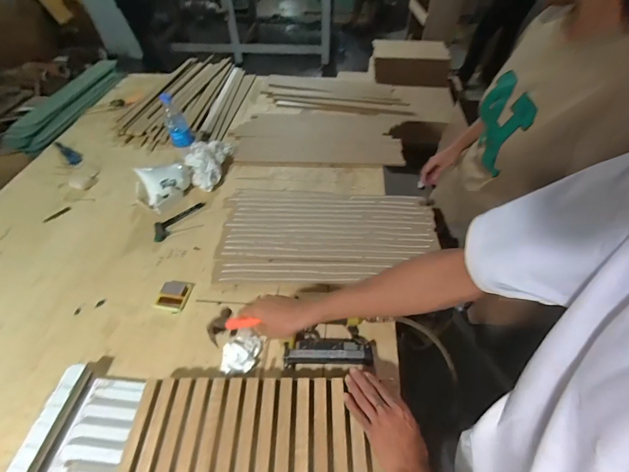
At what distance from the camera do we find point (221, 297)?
2.351ft

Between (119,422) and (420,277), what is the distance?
576mm

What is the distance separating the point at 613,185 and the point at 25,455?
2.715 ft

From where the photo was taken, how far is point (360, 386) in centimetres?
51.7

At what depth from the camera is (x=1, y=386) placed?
60.3 centimetres

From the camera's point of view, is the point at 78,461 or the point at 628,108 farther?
the point at 78,461

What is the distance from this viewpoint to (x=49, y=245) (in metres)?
0.825

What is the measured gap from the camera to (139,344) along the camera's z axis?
648 mm

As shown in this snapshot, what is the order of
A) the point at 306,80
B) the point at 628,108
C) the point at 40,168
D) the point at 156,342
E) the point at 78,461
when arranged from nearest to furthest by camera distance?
the point at 628,108
the point at 78,461
the point at 156,342
the point at 40,168
the point at 306,80

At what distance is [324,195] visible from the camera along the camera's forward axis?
93.2 centimetres

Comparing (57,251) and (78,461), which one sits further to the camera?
(57,251)

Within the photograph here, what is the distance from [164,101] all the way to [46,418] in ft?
2.769

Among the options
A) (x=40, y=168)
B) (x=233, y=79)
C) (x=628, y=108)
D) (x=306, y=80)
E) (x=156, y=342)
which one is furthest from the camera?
(x=233, y=79)

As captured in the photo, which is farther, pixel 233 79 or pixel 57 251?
pixel 233 79

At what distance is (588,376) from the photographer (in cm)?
23.8

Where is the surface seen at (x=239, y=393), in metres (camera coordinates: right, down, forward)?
(-0.130, 0.273, 0.529)

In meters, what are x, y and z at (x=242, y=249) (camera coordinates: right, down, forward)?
(-0.187, 0.034, 0.795)

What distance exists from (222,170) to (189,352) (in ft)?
1.922

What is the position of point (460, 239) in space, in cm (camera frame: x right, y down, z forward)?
(49.0, 1.1, 102.4)

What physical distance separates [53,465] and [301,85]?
1.395 m

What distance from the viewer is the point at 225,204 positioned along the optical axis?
90.5cm

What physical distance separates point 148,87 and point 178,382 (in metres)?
1.441

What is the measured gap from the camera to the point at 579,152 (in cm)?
51.7
